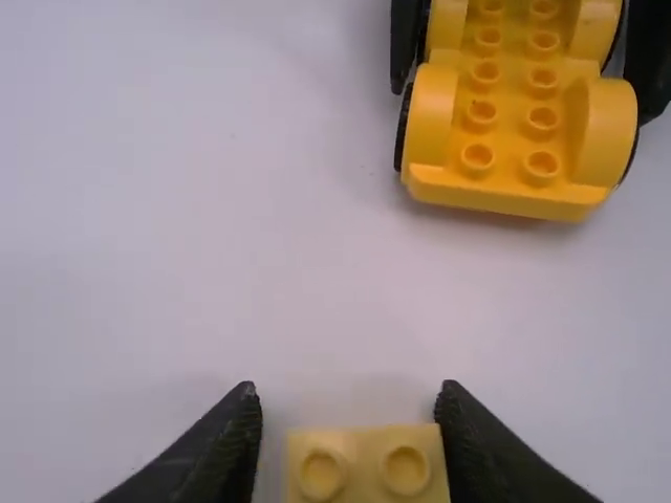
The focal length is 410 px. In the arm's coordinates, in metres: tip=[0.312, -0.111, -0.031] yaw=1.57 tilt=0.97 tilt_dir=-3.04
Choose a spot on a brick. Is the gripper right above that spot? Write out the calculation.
Brick: pixel (367, 465)
Spot straight below the gripper: (352, 410)
Error right in the image ≈ 0.005 m
Error up in the image ≈ -0.013 m
Image right, in the arm's axes = (cos(yaw), sin(yaw)) = (cos(1.57), sin(1.57)) = (0.001, 1.000)
Image up, in the arm's axes = (-sin(yaw), cos(yaw)) = (-1.000, 0.001)
Move = error right · image right + error up · image up = 0.005 · (0.001, 1.000) + (-0.013) · (-1.000, 0.001) = (0.013, 0.005) m
Target = tip + move = (0.312, -0.111) + (0.013, 0.005) = (0.325, -0.106) m
Length of the move = √(0.013² + 0.005²) = 0.014 m
Lined up (within 0.02 m)? 0.014 < 0.02, so yes
